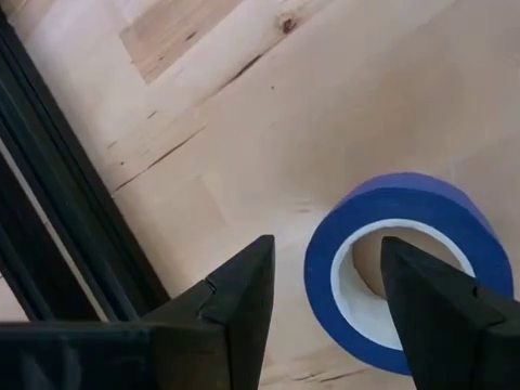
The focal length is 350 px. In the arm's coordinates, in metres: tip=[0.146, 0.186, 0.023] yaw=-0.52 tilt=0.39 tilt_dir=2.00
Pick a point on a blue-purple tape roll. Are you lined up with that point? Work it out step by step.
Blue-purple tape roll: pixel (457, 218)
Spot straight below the gripper: (330, 258)
Offset right in the picture: about 0.035 m
Offset up in the picture: about 0.015 m
Picture right, in the arm's axes = (cos(yaw), sin(yaw)) = (cos(-0.52), sin(-0.52)) = (0.868, -0.497)
Picture up, in the arm's axes = (-sin(yaw), cos(yaw)) = (0.497, 0.868)
Move = offset right * picture right + offset up * picture up = 0.035 * (0.868, -0.497) + 0.015 * (0.497, 0.868) = (0.038, -0.004) m
Goal = tip + move = (0.146, 0.186) + (0.038, -0.004) = (0.184, 0.182) m
Length of the move = sqrt(0.038^2 + (-0.004)^2) = 0.038 m
Lined up (within 0.02 m)? 0.038 >= 0.02, so no
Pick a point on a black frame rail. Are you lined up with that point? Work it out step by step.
Black frame rail: pixel (13, 184)
Spot straight below the gripper: (330, 258)
Offset right in the picture: about -0.157 m
Offset up in the picture: about 0.018 m
Picture right, in the arm's axes = (cos(yaw), sin(yaw)) = (cos(-0.52), sin(-0.52)) = (0.868, -0.497)
Picture up, in the arm's axes = (-sin(yaw), cos(yaw)) = (0.497, 0.868)
Move = offset right * picture right + offset up * picture up = -0.157 * (0.868, -0.497) + 0.018 * (0.497, 0.868) = (-0.127, 0.094) m
Goal = tip + move = (0.146, 0.186) + (-0.127, 0.094) = (0.019, 0.280) m
Length of the move = sqrt((-0.127)^2 + 0.094^2) = 0.158 m
Lined up (within 0.02 m)? 0.158 >= 0.02, so no
